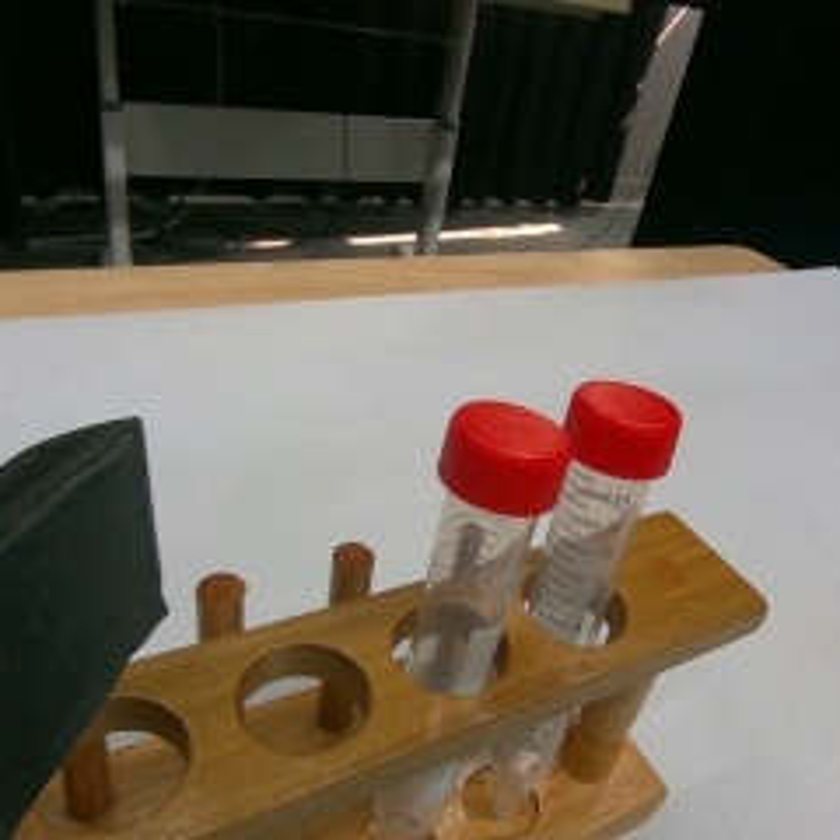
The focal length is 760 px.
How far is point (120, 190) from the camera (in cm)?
155.6
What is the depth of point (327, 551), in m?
0.277
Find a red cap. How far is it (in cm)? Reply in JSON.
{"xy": [502, 460], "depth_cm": 11.7}
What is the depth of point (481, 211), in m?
2.492
